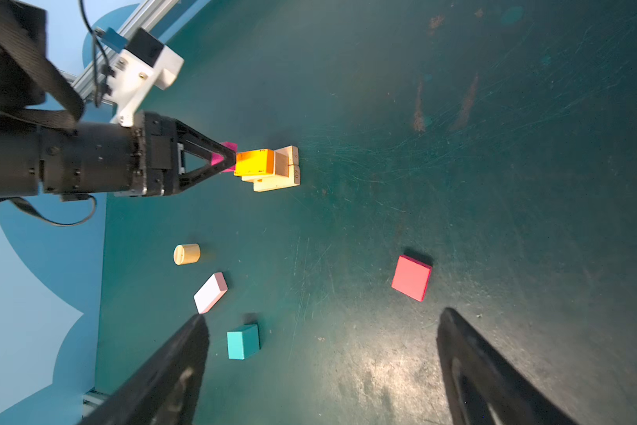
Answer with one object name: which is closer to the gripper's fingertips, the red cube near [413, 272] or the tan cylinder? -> red cube
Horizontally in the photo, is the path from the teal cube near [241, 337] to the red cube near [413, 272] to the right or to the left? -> right
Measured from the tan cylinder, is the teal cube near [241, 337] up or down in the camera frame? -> down
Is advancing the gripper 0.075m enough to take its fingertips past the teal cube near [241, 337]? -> no
